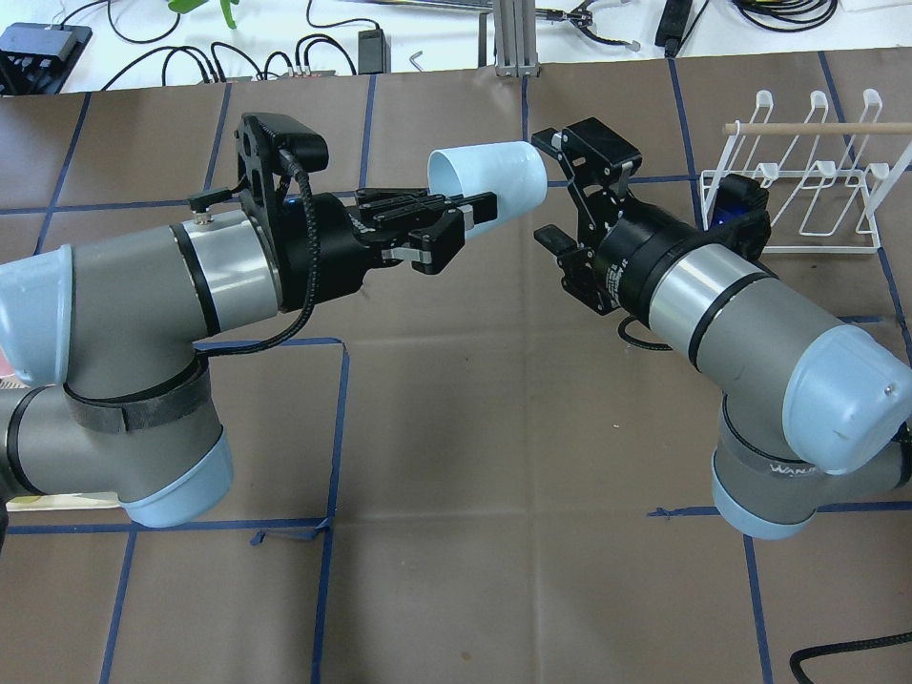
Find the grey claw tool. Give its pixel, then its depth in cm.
(581, 16), 122.0 cm
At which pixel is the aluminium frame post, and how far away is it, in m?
(516, 55), 1.032 m
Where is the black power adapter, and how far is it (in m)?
(374, 50), 1.210 m
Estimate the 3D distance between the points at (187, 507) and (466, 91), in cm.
81.5
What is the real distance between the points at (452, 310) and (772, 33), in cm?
79.1
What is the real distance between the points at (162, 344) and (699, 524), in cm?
60.1
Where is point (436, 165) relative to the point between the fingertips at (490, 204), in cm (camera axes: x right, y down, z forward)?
-4.8, -4.0, 3.1
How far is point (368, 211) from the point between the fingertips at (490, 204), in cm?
10.3
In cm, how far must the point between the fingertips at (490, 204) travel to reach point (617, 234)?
12.7
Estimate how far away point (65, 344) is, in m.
0.37
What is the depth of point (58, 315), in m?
0.37
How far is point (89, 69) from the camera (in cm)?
123.9
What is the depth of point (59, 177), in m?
1.04
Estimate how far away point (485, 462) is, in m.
0.81
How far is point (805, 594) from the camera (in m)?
0.74
